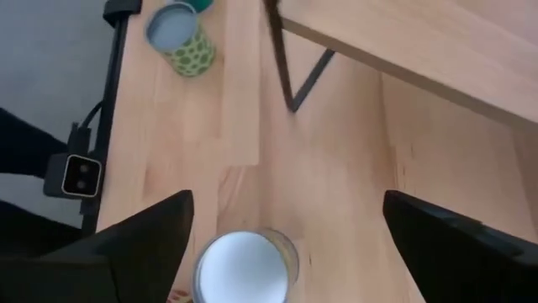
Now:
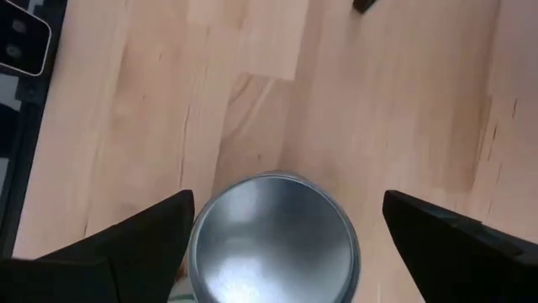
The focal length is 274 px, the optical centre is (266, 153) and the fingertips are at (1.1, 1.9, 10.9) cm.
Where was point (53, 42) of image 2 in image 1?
[102, 173]
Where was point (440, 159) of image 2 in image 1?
[370, 197]
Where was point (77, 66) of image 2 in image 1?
[117, 184]
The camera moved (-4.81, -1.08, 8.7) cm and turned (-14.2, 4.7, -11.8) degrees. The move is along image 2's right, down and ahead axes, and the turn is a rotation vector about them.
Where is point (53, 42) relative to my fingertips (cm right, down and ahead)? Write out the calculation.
In image 1: (102, 173)
Lens distortion: small
With the camera's turn undone = (102, 173) rotated by (14.2, -4.7, 11.8) degrees = (71, 64)
Parallax in y = 64 − 42 = 22 px
Pixels from centre = 64 − 153 = -89 px
Depth = (focal length × move down − pixels from centre × move ahead) / parallax = (274 × (-1.08) − (-89) × 8.7) / 22 = (-295.92 − (-774.3)) / 22 = 478.38 / 22 = 21.7 cm
Right of the camera ≈ -17.2 cm
Down from the camera ≈ -8.9 cm
From the fingertips = (right, down, depth) − fingertips = (-17.2, -8.9, 21.7) − (1.1, 1.9, 10.9) = (-18.3, -10.8, 10.8) cm
Would closing now pinch that exact spot? no
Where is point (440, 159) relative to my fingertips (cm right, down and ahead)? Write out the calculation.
In image 1: (370, 197)
Lens distortion: small
With the camera's turn undone = (370, 197) rotated by (14.2, -4.7, 11.8) degrees = (340, 146)
Parallax in x = 340 − 440 = -100 px
Pixels from centre = 340 − 266 = 74 px
Depth = (focal length × move right − pixels from centre × move ahead) / parallax = (274 × (-4.81) − 74 × 8.7) / (-100) = (-1317.94 − 643.8) / (-100) = -1961.74 / (-100) = 19.6 cm
Right of the camera ≈ 12.6 cm
Down from the camera ≈ 0.5 cm
From the fingertips = (right, down, depth) − fingertips = (12.6, 0.5, 19.6) − (1.1, 1.9, 10.9) = (11.5, -1.4, 8.7) cm
Would closing now pinch that exact spot? no
